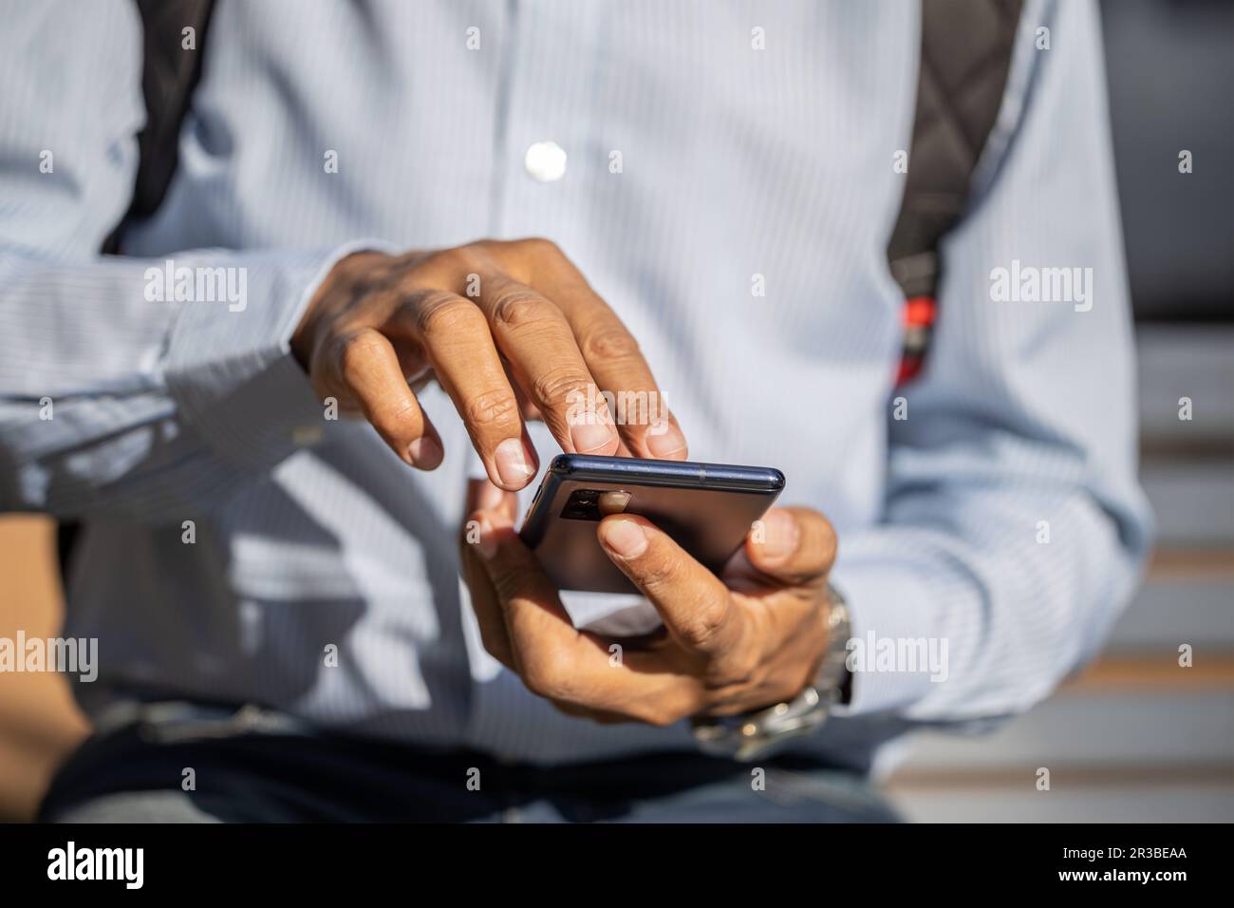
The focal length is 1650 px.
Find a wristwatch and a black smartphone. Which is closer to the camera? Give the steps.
Wristwatch: pixel (789, 711), depth ≈ 62.4 cm
Black smartphone: pixel (648, 494), depth ≈ 48.8 cm
Comparison: 48.8 < 62.4
Closer to the camera: black smartphone
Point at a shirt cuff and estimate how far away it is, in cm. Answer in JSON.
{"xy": [251, 357], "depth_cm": 55.4}
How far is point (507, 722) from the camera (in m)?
0.64
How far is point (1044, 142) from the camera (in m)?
0.71
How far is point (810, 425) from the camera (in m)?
0.68
